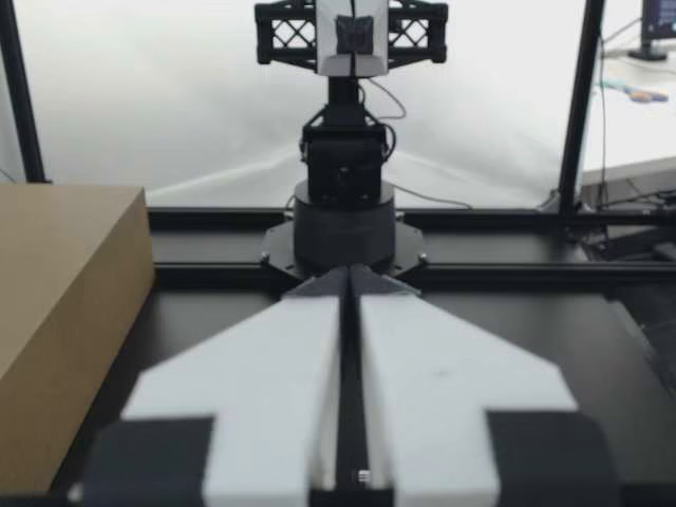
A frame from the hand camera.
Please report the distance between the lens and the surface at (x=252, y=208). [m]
approx. 0.951m
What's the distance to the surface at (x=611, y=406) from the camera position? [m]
approx. 0.600m
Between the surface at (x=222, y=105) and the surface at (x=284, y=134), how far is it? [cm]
approx. 10.2cm
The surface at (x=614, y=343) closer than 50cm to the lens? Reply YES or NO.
NO
